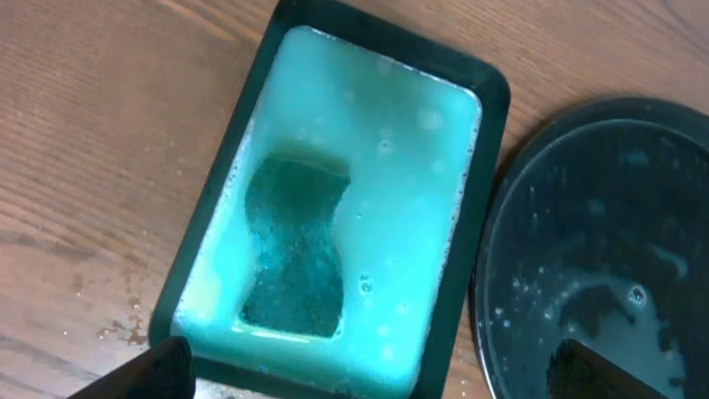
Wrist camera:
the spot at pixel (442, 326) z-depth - 33.0cm
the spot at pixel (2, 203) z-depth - 29.6cm
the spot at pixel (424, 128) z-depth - 36.0cm
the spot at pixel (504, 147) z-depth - 37.9cm
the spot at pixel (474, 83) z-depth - 36.8cm
